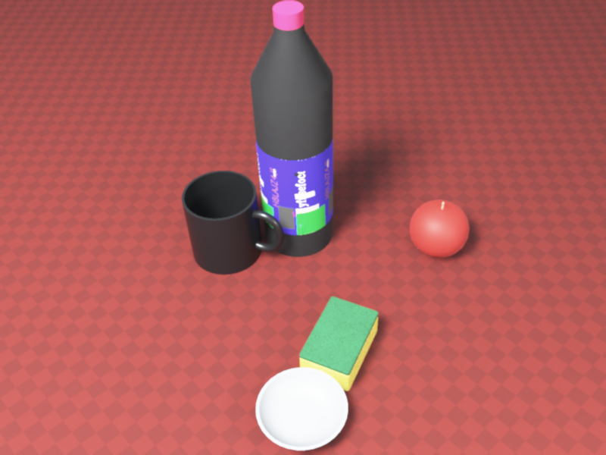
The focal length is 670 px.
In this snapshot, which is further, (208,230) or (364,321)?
(208,230)

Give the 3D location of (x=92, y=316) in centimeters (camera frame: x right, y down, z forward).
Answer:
(-24.7, 10.4, 78.2)

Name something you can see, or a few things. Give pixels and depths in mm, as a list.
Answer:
- sponge (340, 340): 704 mm
- bottle (295, 134): 706 mm
- bowl (301, 409): 684 mm
- mug (231, 233): 776 mm

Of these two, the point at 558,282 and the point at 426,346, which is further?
the point at 558,282

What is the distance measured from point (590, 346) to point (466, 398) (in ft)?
0.517

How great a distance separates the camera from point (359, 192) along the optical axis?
922 millimetres

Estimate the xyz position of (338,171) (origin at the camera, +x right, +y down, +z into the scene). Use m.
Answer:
(0.050, -0.080, 0.956)

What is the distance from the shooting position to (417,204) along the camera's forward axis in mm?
902

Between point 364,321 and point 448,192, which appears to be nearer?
point 364,321

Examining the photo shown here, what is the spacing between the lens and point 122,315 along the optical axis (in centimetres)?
78.3

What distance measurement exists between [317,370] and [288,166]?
0.730 feet

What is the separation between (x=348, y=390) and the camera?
0.699 m

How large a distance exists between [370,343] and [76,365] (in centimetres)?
32.5

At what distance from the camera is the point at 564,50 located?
3.842ft

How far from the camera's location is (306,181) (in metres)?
0.754

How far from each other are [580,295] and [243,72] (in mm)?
664

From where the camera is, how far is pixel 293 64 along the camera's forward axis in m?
0.666

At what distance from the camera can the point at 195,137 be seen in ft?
3.358
